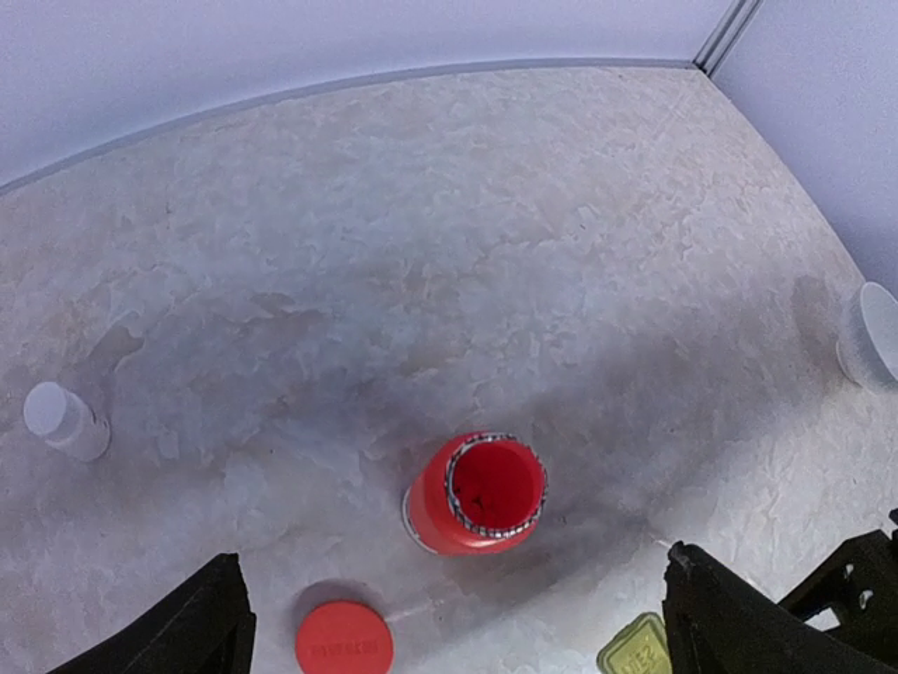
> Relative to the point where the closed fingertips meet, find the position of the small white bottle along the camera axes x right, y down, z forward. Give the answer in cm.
(-20.0, -1.0, 10.2)
